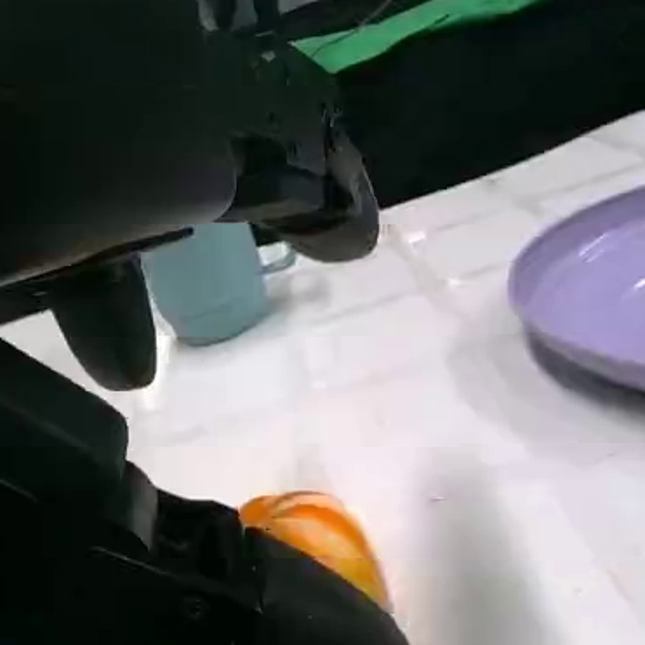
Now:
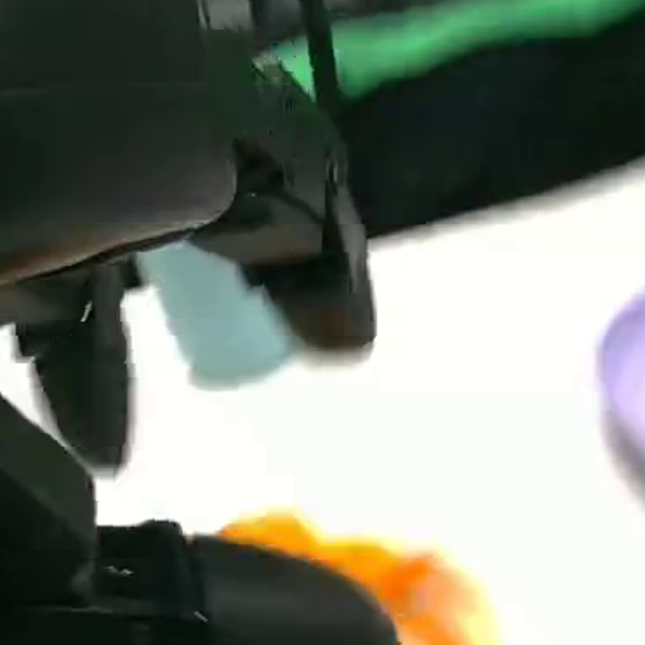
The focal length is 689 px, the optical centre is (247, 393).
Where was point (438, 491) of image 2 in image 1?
[401, 406]
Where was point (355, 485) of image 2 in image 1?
[330, 411]
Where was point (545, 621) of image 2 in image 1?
[489, 486]
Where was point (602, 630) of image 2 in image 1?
[534, 486]
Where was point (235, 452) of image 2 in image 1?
[225, 401]
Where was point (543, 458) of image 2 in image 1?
[488, 370]
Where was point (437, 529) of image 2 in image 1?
[400, 434]
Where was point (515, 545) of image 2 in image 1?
[465, 436]
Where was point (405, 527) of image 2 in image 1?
[373, 436]
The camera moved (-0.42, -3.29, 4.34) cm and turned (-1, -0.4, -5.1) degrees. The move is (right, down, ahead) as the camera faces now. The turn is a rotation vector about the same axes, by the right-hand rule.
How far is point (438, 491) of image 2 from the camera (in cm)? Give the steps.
Same point in image 1: (401, 406)
Lens distortion: small
Corrected for the turn = (401, 406) rotated by (1, 0.4, 5.1) degrees = (405, 408)
Disparity in y = 408 - 491 = -83 px
Pixels from centre = 408 - 393 = 15 px
Depth = (focal length * move down - pixels from centre * move ahead) / disparity = (689 * (-3.29) - 15 * 4.34) / (-83) = (-2266.81 - 65.1) / (-83) = -2331.91 / (-83) = 28.1 cm
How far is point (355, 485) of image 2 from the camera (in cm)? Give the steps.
Same point in image 1: (330, 411)
Lens distortion: small
Corrected for the turn = (330, 411) rotated by (1, 0.4, 5.1) degrees = (333, 407)
Disparity in y = 407 - 485 = -78 px
Pixels from centre = 407 - 393 = 14 px
Depth = (focal length * move down - pixels from centre * move ahead) / disparity = (689 * (-3.29) - 14 * 4.34) / (-78) = (-2266.81 - 60.76) / (-78) = -2327.57 / (-78) = 29.8 cm
